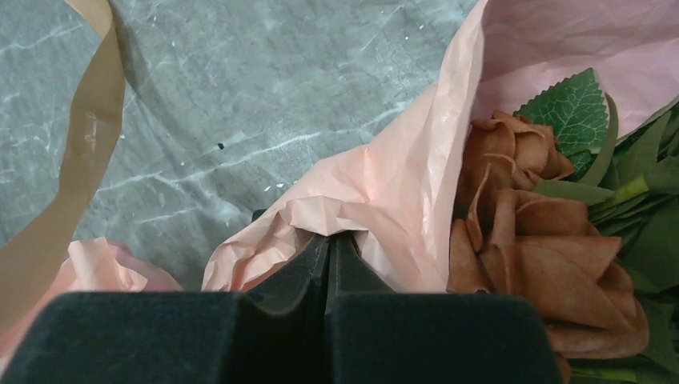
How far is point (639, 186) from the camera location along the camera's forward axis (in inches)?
4.34

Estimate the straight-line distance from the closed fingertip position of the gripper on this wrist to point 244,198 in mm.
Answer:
75

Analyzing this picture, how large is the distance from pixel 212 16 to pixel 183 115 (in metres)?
0.063

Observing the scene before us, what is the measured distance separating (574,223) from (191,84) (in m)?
0.216

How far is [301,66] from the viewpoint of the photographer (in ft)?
0.610

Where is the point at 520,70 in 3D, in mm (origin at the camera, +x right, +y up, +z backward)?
(69, 48, -137)

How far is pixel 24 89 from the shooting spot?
295mm

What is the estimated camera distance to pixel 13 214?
30.2 centimetres

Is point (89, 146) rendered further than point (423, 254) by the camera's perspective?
Yes

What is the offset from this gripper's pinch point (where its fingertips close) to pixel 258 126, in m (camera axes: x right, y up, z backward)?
(-0.044, 0.055, -0.048)

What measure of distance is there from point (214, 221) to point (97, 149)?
120 millimetres

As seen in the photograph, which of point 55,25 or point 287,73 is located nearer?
point 287,73

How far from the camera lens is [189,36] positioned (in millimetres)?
219

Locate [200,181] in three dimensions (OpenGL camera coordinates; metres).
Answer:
(-0.090, 0.006, -0.214)

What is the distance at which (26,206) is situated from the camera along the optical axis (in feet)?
0.963

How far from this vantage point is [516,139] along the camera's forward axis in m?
0.117

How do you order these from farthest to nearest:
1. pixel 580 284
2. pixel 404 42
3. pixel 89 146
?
pixel 89 146 → pixel 404 42 → pixel 580 284

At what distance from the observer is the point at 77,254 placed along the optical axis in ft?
0.527

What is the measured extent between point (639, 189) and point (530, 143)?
3.7cm

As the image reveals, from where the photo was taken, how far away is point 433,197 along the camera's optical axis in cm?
11.3

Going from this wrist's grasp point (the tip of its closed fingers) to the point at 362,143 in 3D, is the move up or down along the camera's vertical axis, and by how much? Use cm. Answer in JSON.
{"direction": "up", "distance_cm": 4.2}

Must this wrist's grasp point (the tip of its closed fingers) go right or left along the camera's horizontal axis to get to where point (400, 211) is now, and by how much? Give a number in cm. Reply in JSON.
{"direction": "right", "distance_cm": 2.5}

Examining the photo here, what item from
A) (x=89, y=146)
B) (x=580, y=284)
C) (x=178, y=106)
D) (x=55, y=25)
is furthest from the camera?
(x=55, y=25)

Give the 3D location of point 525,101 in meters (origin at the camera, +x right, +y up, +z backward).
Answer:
(0.070, 0.035, -0.135)

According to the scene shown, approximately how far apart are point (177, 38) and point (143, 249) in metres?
0.142

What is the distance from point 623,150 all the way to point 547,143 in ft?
0.103
